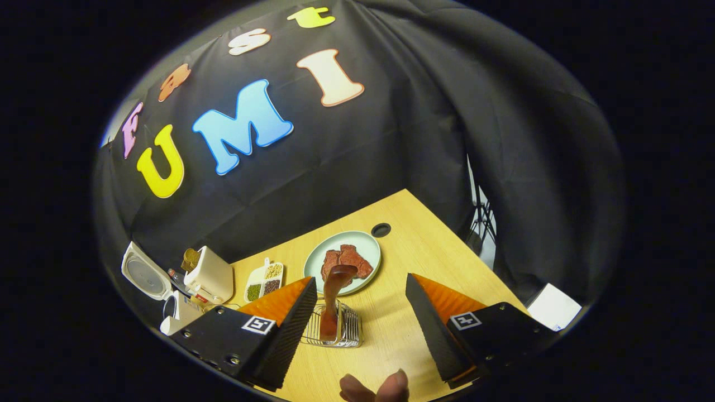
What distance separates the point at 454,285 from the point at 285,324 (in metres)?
0.294

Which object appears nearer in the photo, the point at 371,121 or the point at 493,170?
the point at 493,170

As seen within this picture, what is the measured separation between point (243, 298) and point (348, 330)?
1.397ft

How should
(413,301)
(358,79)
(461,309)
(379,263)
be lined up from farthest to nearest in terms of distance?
(358,79) > (379,263) > (413,301) > (461,309)

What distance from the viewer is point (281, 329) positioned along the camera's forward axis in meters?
0.064

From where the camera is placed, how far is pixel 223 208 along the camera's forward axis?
58.3cm

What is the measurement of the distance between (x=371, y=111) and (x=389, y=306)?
0.645 meters

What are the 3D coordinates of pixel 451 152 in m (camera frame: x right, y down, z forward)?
(0.331, -0.211, 0.561)

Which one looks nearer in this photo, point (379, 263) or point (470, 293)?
point (470, 293)

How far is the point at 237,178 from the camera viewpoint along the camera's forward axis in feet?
1.854

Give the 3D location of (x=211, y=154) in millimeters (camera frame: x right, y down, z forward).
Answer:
(-565, -216, 491)

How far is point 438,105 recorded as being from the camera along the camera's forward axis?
484 millimetres

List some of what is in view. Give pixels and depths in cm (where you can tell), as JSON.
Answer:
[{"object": "wire-mesh chopstick holder", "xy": [335, 330]}, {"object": "dark brown wooden spoon", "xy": [333, 296]}, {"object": "pale green round plate", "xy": [320, 258], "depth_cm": 44.9}]

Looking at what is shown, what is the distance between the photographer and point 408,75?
0.474 metres

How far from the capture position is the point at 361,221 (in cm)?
54.2

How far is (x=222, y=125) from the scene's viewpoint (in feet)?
1.512

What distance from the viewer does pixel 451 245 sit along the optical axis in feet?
1.098

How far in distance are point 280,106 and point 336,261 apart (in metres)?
0.602
